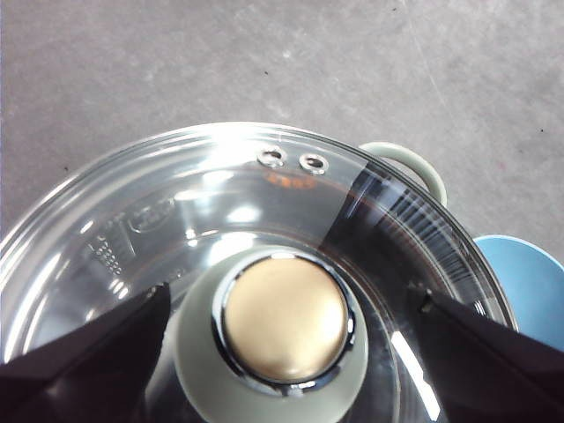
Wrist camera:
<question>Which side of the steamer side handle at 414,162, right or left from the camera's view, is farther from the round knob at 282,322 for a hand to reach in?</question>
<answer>right</answer>
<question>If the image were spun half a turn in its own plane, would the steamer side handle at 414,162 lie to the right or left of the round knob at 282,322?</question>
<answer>left</answer>
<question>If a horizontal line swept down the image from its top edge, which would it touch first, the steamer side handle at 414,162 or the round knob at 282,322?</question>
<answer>the steamer side handle</answer>
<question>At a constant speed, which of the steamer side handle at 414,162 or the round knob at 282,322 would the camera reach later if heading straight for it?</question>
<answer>the steamer side handle</answer>
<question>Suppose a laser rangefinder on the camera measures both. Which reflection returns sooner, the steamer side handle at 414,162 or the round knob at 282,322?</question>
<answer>the round knob</answer>
